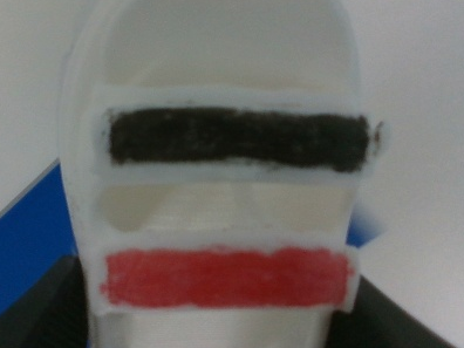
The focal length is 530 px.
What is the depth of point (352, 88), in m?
0.187
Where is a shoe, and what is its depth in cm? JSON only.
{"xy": [222, 181], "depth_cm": 8.8}
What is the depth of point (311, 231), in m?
0.202
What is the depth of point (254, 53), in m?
0.097
